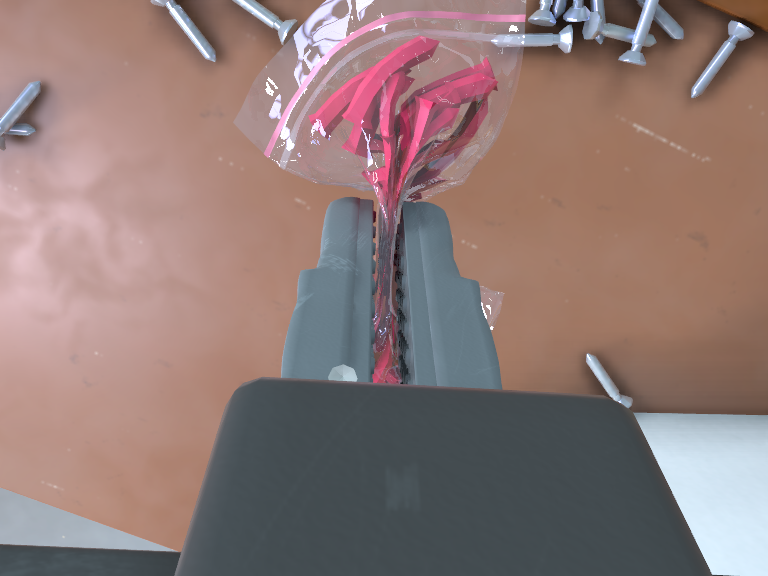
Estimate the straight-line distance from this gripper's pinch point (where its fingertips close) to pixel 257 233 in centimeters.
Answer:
13.8

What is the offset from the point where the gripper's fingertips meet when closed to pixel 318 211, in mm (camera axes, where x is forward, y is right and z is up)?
(123, -29, 19)

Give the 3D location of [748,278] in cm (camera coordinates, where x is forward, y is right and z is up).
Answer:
(30.5, 16.6, 0.4)

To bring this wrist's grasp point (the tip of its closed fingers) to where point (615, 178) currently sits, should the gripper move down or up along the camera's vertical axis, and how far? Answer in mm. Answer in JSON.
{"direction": "up", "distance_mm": 33}

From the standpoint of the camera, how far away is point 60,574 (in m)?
0.059

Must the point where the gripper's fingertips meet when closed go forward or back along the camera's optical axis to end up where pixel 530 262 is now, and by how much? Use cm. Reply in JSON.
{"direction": "forward", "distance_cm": 13.2}

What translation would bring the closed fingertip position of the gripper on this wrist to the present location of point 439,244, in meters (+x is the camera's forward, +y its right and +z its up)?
(-0.024, 0.012, -0.005)

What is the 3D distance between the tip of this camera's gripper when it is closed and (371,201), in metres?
0.010

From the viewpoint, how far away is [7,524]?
3.927 ft

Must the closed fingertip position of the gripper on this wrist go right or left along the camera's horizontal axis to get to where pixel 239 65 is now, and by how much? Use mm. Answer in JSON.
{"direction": "left", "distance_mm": 59}

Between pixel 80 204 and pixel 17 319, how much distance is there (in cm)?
6.3

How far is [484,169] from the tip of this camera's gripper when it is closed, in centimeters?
13.2

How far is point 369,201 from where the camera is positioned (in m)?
0.162

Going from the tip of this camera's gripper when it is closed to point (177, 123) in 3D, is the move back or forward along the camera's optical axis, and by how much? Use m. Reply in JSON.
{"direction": "forward", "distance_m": 0.111}

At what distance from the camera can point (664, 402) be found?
0.322m

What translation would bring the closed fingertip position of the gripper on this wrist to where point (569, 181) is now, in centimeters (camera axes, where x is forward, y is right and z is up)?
(12.2, 8.0, 3.2)

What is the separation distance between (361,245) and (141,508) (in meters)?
0.252

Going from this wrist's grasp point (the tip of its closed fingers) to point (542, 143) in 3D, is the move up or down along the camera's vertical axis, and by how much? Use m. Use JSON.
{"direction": "up", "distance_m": 0.047}

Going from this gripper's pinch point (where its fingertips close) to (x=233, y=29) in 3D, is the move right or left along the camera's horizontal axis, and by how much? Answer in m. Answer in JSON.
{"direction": "left", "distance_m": 0.061}
